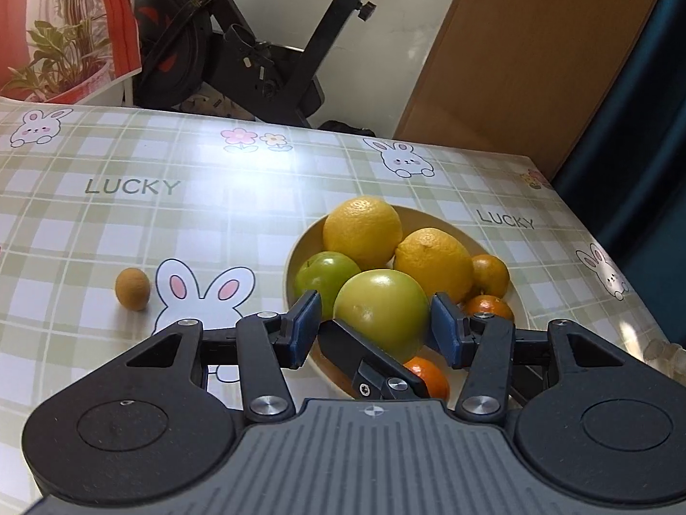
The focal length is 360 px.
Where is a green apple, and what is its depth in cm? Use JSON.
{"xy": [386, 304], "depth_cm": 14.2}
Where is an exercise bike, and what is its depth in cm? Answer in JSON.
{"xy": [270, 80], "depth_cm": 94.7}
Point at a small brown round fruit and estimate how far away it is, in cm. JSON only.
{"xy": [131, 285], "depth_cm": 18.6}
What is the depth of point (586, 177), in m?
0.58
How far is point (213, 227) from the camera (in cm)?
27.2
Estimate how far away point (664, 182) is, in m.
0.45
